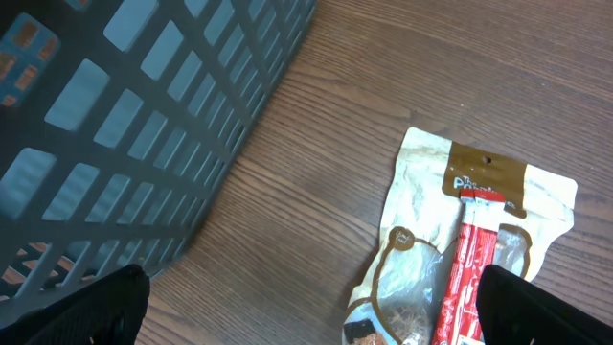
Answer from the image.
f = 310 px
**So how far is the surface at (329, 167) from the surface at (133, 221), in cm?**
roughly 18.4 cm

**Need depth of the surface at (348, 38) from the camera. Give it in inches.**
Around 13.4 in.

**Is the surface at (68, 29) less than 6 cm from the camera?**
No

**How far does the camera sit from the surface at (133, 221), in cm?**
The camera is 17.7 cm from the surface at (133, 221).

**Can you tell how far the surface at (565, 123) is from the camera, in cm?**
Its depth is about 29.5 cm.

